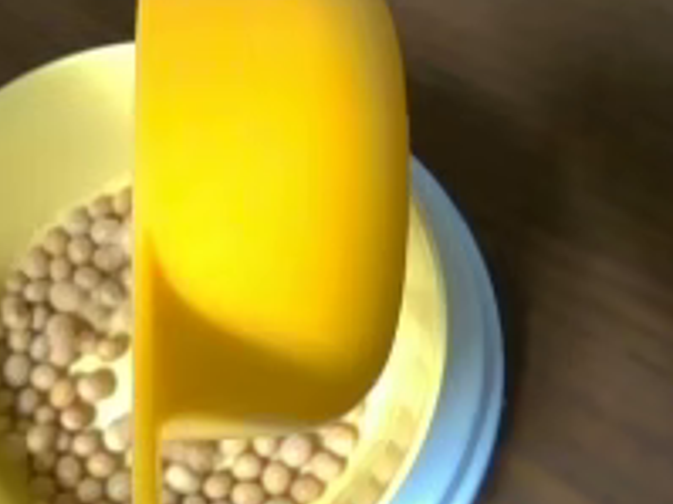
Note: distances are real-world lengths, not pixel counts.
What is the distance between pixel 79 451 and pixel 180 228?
150 mm

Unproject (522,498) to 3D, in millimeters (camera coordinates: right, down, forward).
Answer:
(44, 60, 278)

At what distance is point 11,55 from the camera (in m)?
0.328

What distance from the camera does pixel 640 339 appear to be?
28.9 cm

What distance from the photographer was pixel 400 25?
0.322 metres

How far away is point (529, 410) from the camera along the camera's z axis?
0.284 metres

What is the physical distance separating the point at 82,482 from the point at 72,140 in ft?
0.251

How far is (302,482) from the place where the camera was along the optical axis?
9.32 inches

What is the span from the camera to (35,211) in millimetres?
251

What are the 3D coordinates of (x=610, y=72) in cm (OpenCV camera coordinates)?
(7.1, -4.8, 31.3)

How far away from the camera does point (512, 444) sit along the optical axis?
0.282m

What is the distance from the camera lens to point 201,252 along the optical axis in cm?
10.6

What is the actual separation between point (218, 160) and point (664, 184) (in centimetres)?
21.6

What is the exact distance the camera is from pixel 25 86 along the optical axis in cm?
22.6

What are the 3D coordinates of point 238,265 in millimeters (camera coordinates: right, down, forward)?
(-10, 1, 107)
